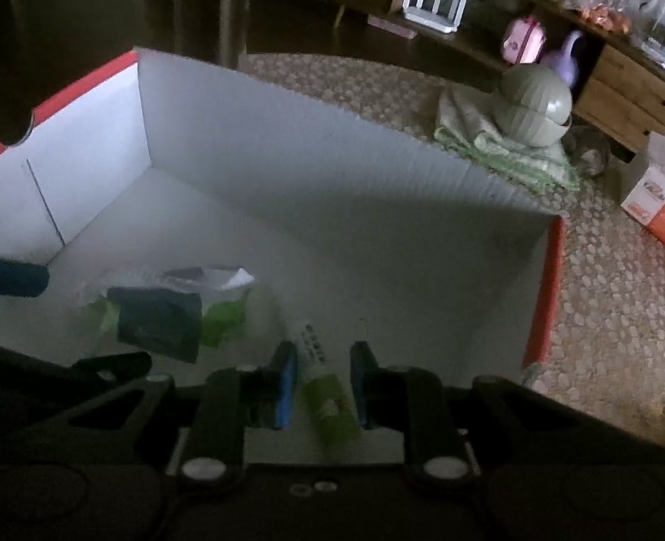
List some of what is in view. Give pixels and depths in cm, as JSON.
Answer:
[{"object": "folded cloth", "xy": [476, 124], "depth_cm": 38.5}]

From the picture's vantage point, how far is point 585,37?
1.12 metres

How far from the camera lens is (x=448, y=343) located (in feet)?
0.81

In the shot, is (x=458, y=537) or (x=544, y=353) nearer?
(x=458, y=537)

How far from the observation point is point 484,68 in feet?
5.26

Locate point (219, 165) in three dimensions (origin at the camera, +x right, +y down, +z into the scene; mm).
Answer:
(-76, -70, 263)

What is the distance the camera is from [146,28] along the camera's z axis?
1557mm

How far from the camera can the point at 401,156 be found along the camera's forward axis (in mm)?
199

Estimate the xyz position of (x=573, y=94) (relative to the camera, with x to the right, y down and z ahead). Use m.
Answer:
(0.934, -0.665, 1.278)

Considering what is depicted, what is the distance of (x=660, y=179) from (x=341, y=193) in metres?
0.36

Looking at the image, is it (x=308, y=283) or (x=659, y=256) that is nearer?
(x=308, y=283)

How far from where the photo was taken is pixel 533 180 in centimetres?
37.2

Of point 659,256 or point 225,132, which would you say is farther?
point 659,256

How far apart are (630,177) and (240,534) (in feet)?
1.67

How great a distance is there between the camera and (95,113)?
0.22 meters

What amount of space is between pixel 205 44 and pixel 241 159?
0.14 meters

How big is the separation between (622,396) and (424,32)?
1.65 m

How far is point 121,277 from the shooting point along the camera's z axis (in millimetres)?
174
